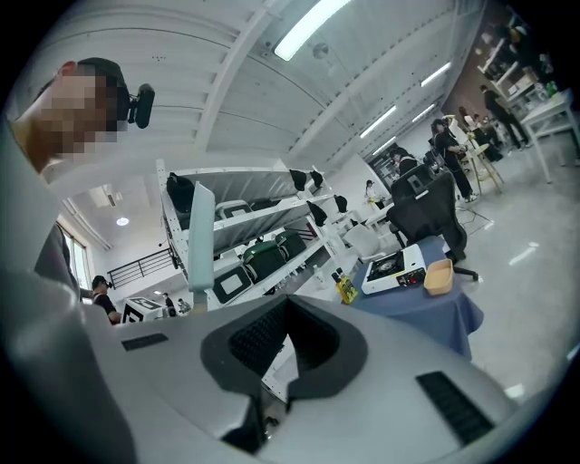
distance camera the pan at x=201, y=246
Tell me briefly.
Roughly 0.18 m from the viewpoint.

Check which of the stove at x=394, y=269 and the point at x=373, y=166 is farther from the camera. Answer in a sentence.
I'd go with the point at x=373, y=166.

What's the as-the-crow-flies distance from the stove at x=394, y=269 to the point at x=362, y=273? Tell me briefly.
Around 0.40 m, point to point.

Compute the depth of the point at x=362, y=273 in camera coordinates. Answer in a sentence.
The camera is 0.97 m from the point at x=362, y=273.

Where along the depth axis is the point at x=335, y=256, counting from the camera? Answer in a sentence.
I'd say 2.14 m.

Is the point at x=289, y=218 set back farther from the camera than the point at x=393, y=132?
nope

Could you estimate how far the point at x=401, y=144 is from the camera? Tell me briefly.
Estimated at 3.95 m.

What's the z-distance of the point at x=329, y=166 from the camera? Answer in a sentence.
The point at x=329, y=166 sits about 4.56 m away.

